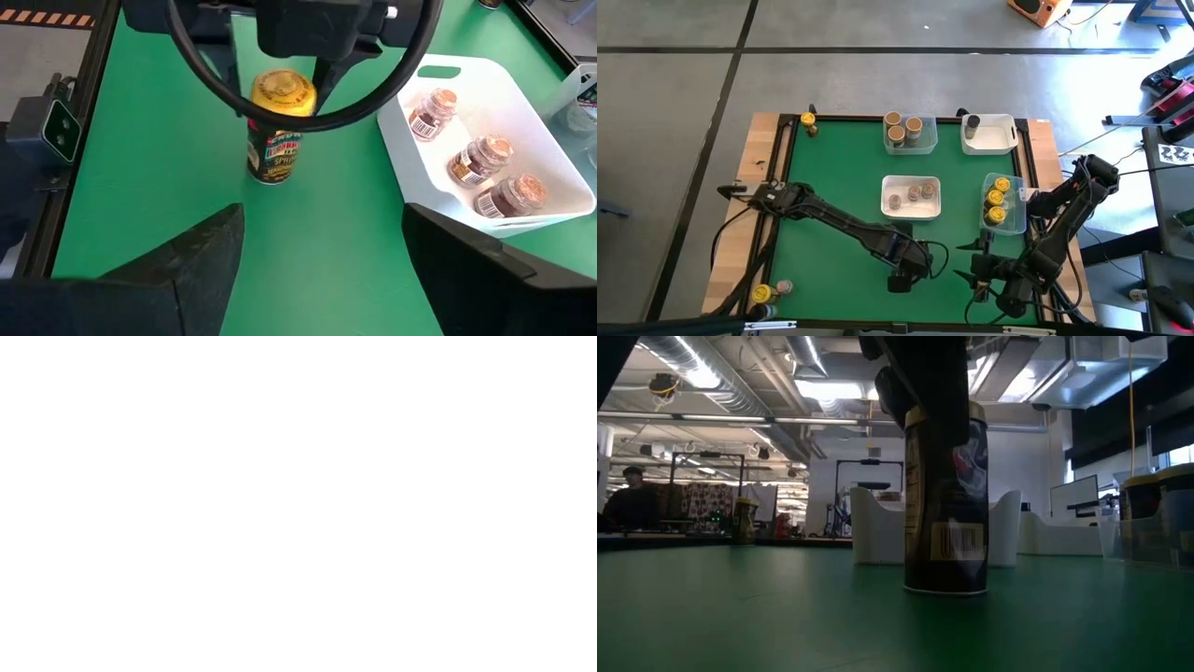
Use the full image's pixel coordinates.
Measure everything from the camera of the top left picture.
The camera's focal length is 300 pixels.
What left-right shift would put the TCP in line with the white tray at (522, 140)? The left/right displacement of the white tray at (522, 140) relative to the tool tip is 23.2 centimeters right.
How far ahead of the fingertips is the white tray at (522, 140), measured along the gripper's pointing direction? Ignoring sideways offset, the white tray at (522, 140) is ahead of the fingertips along the gripper's axis by 21.9 centimeters.
